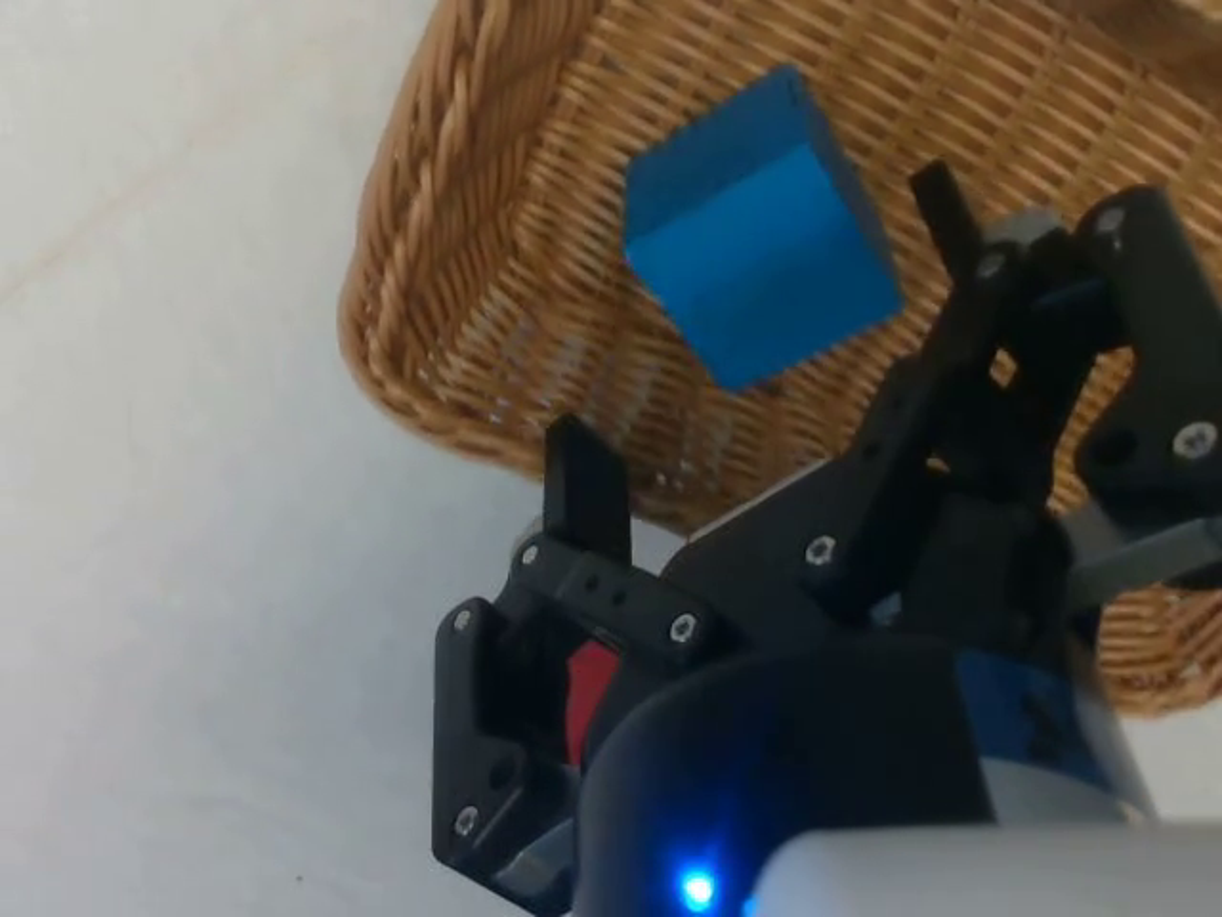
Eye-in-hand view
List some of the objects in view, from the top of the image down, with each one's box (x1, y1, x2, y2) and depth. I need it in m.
1. brown wicker basket: [340, 0, 1222, 714]; 0.328 m
2. blue cube: [624, 67, 901, 390]; 0.263 m

